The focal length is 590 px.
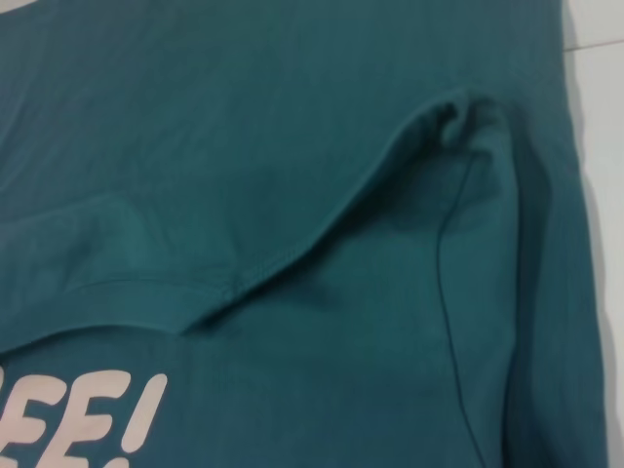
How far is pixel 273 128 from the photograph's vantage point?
33.4 centimetres

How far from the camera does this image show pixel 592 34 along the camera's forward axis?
0.929 feet

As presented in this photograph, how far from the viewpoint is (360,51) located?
1.118 feet

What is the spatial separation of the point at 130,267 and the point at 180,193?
5.0 cm

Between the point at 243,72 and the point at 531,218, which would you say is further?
the point at 243,72

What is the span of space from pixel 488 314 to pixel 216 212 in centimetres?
15.5

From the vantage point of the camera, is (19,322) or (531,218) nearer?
(531,218)

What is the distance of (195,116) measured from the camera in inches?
14.50

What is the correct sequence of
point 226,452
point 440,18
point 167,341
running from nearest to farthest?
point 226,452 → point 167,341 → point 440,18

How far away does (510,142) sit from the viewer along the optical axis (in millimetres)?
265

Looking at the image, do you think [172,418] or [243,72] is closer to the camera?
[172,418]

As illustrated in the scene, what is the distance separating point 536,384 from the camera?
0.208 meters

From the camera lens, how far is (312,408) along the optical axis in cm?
23.4

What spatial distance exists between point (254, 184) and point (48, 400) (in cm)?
14.7

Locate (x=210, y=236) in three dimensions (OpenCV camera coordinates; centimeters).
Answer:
(-5.6, 0.0, 30.7)

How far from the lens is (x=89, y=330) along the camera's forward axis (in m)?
0.306

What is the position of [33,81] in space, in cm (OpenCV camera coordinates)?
(-22.7, -12.4, 47.5)

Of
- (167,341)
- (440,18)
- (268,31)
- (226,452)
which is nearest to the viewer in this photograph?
(226,452)

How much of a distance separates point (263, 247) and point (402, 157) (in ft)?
0.261

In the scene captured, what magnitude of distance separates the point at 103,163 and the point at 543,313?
0.281 meters

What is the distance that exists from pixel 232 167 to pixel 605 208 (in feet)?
0.620

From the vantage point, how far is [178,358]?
0.899ft

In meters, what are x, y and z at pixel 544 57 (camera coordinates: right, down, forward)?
(0.109, -0.086, 0.286)
